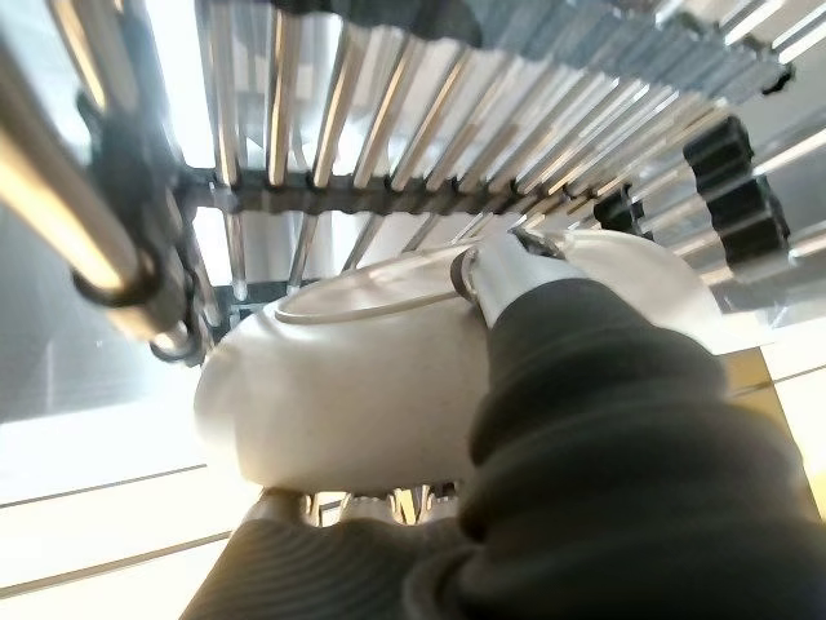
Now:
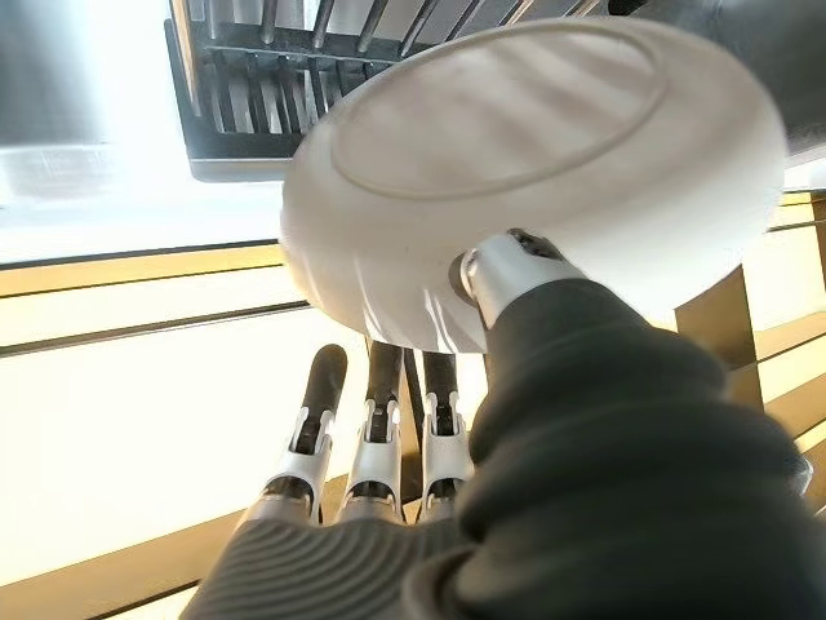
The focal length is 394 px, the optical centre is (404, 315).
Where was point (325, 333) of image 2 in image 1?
hidden
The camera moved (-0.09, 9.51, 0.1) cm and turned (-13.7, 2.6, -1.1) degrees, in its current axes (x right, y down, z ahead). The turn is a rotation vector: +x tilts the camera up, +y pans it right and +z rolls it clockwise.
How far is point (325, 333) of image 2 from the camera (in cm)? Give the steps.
In image 1: hidden, so can't triangulate
Estimated depth ≈ 39.6 cm
